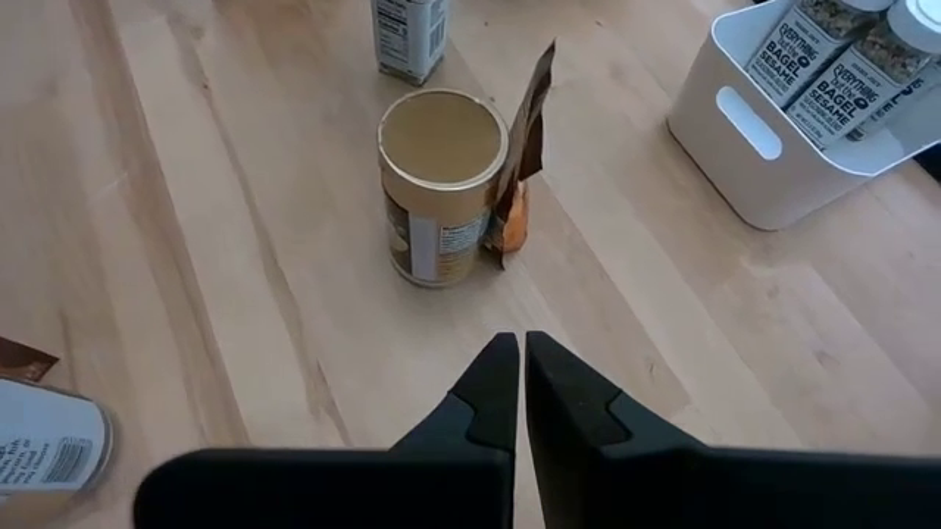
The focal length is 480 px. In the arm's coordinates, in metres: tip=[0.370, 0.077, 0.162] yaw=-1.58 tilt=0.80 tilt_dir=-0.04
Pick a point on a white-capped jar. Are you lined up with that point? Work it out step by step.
White-capped jar: at (887, 58)
Where the gripper would land if it went straight down: (482, 432)
Offset right in the picture ≈ 0.258 m
Offset up in the picture ≈ 0.222 m
Picture right, in the arm's axes = (cos(yaw), sin(yaw)) = (cos(-1.58), sin(-1.58)) = (-0.009, -1.000)
Picture up, in the arm's axes = (-sin(yaw), cos(yaw)) = (1.000, -0.009)
Move = offset right × picture right + offset up × picture up = 0.258 × (-0.009, -1.000) + 0.222 × (1.000, -0.009) = (0.220, -0.260) m
Goal = tip + move = (0.370, 0.077) + (0.220, -0.260) = (0.590, -0.183) m
Distance to move = √(0.220² + (-0.260)²) = 0.341 m
Lined up (within 0.02 m)? 0.341 ≥ 0.02, so no
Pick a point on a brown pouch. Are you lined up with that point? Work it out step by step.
Brown pouch: at (505, 240)
Where the gripper would land if it went straight down: (482, 432)
Offset right in the picture ≈ 0.011 m
Offset up in the picture ≈ 0.100 m
Picture right, in the arm's axes = (cos(yaw), sin(yaw)) = (cos(-1.58), sin(-1.58)) = (-0.009, -1.000)
Picture up, in the arm's axes = (-sin(yaw), cos(yaw)) = (1.000, -0.009)
Move = offset right × picture right + offset up × picture up = 0.011 × (-0.009, -1.000) + 0.100 × (1.000, -0.009) = (0.100, -0.012) m
Goal = tip + move = (0.370, 0.077) + (0.100, -0.012) = (0.470, 0.065) m
Distance to move = √(0.100² + (-0.012)²) = 0.101 m
Lined up (within 0.02 m)? 0.101 ≥ 0.02, so no
